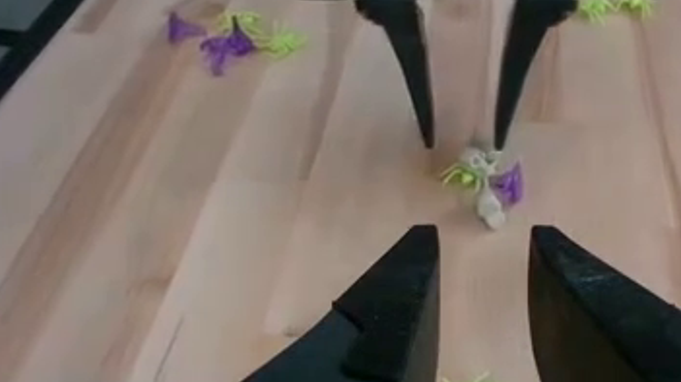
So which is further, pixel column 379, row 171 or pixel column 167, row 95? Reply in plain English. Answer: Pixel column 167, row 95, I'd say.
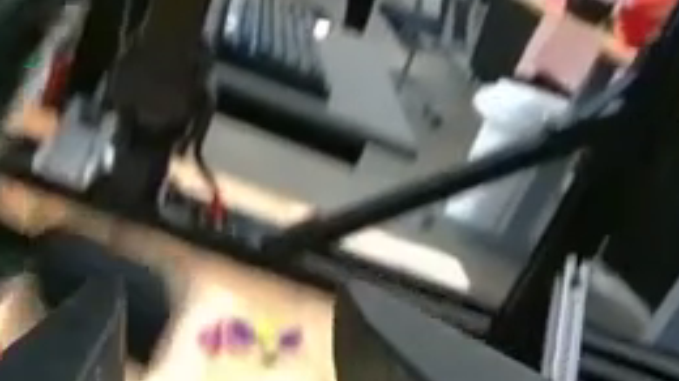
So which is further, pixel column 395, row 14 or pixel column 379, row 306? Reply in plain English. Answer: Pixel column 395, row 14, I'd say.
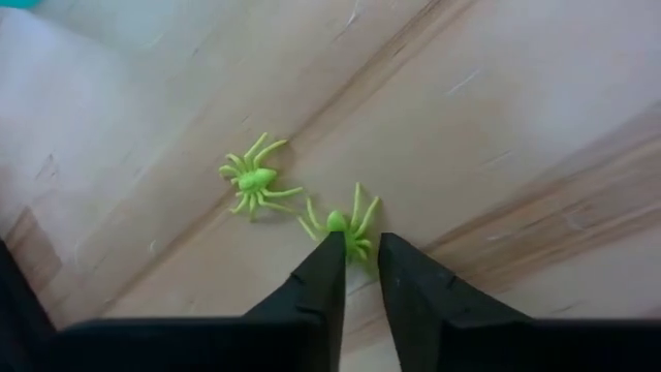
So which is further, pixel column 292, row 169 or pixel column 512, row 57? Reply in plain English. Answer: Pixel column 292, row 169, I'd say.
